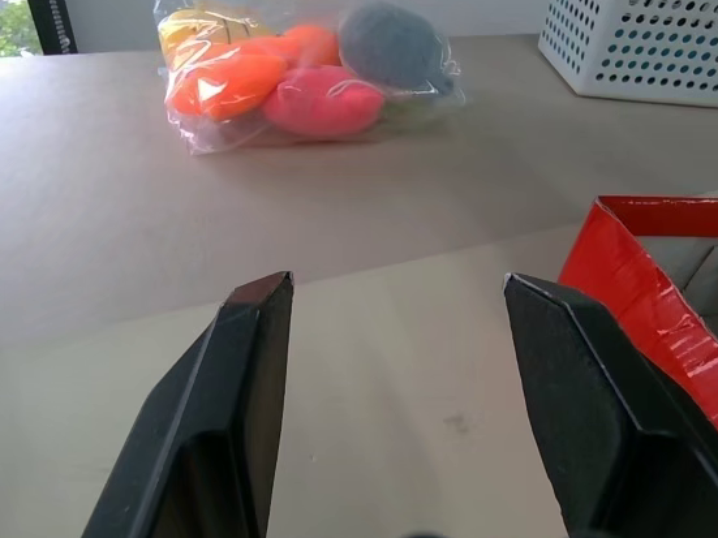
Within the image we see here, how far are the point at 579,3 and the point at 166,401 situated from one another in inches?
22.22

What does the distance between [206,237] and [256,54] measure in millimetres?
147

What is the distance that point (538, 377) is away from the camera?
86 millimetres

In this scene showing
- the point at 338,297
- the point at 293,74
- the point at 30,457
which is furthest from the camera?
the point at 293,74

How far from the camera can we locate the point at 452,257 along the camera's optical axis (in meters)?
0.275

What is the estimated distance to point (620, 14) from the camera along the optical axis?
44.2cm

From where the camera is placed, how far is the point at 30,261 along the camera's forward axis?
0.823 ft

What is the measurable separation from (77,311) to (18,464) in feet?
0.241

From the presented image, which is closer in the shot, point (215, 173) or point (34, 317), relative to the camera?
point (34, 317)

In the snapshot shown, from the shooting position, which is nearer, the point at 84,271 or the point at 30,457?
the point at 30,457

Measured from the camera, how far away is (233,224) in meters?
0.286

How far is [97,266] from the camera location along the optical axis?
25.2 centimetres

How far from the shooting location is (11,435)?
0.182 meters

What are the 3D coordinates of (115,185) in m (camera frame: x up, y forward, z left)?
(0.051, 0.308, 0.147)

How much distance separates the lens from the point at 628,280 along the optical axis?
20.5cm

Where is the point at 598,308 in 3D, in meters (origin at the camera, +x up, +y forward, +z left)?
(-0.006, 0.077, -0.036)

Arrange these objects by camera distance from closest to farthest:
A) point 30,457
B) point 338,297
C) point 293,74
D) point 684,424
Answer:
point 684,424, point 30,457, point 338,297, point 293,74

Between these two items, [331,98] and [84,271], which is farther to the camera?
[331,98]

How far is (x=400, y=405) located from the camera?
0.201m

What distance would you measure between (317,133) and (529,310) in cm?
29.3

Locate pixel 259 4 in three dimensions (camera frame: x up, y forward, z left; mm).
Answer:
(211, 403, 78)

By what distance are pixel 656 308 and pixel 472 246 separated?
0.108 meters

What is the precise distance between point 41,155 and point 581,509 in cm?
36.4
